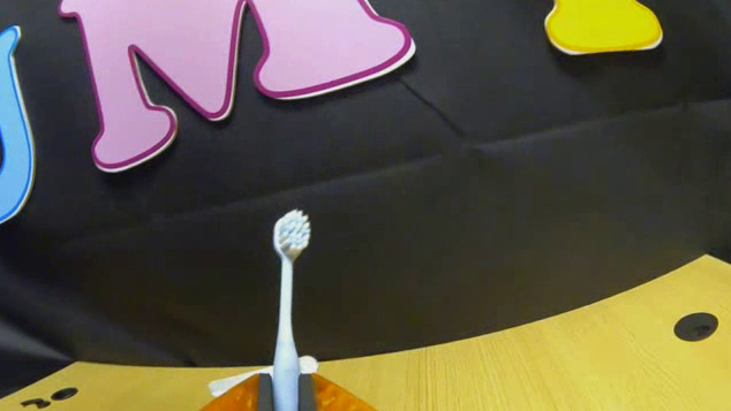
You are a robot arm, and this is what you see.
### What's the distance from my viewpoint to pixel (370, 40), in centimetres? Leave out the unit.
30.2

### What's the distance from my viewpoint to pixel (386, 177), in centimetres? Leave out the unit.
33.6

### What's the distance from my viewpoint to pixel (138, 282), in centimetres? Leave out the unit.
38.7

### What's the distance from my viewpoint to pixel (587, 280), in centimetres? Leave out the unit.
35.8

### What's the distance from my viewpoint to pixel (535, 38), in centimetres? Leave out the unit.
29.8

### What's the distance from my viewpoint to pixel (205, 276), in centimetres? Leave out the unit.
37.8

